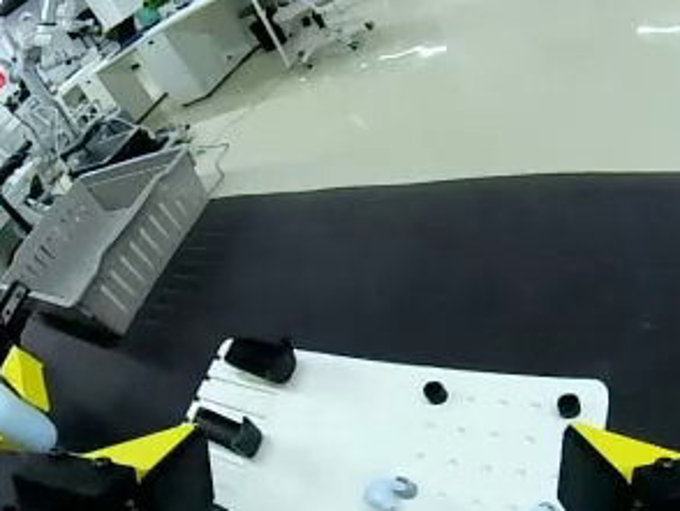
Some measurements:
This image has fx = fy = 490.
**I'm trying to tell which is farther from the camera, the spot at (403, 72) or the earbuds located at (385, 493).**
the spot at (403, 72)

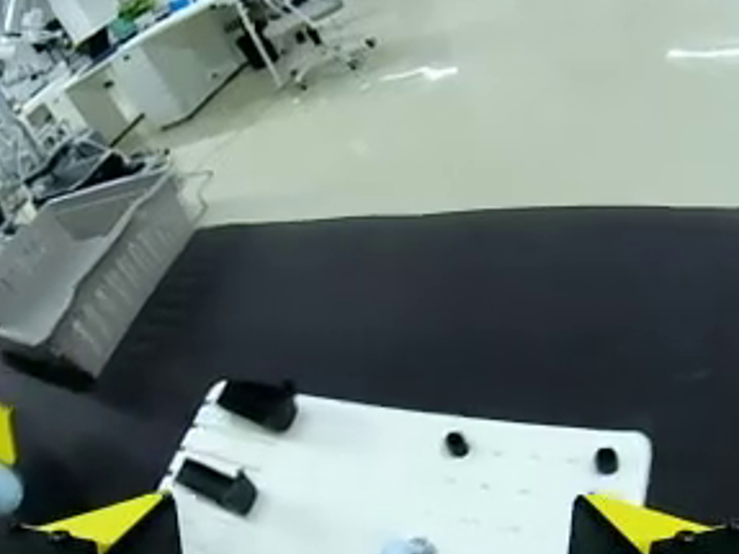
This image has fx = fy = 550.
**I'm trying to tell which is farther from the camera, the board located at (475, 485) or the spot at (423, 70).**
the spot at (423, 70)

